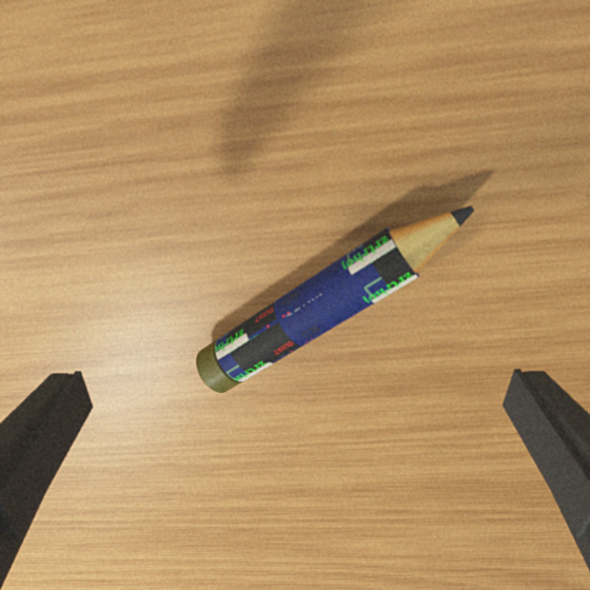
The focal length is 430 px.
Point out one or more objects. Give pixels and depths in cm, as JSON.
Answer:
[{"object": "marker", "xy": [326, 299], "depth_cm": 13.3}]

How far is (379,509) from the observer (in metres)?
0.21

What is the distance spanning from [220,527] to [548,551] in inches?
6.57

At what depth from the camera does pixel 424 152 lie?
0.13 metres

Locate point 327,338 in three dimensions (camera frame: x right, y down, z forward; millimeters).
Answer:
(12, 17, 161)

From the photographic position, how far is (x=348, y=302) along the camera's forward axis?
132 millimetres

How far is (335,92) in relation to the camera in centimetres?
12.1

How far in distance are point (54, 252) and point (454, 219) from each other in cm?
13.5

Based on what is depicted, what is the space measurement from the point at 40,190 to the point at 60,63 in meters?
0.04

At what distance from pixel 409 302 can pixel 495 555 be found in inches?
6.31

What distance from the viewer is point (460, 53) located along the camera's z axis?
4.51 inches

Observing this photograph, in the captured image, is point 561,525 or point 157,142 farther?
point 561,525

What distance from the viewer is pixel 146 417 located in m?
0.19

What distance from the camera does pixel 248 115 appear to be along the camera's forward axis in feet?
0.41

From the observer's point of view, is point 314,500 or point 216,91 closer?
point 216,91

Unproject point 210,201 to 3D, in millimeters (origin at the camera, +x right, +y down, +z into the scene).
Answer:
(-28, -30, 139)

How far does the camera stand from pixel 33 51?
0.12 meters

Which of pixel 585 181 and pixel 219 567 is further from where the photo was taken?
pixel 219 567
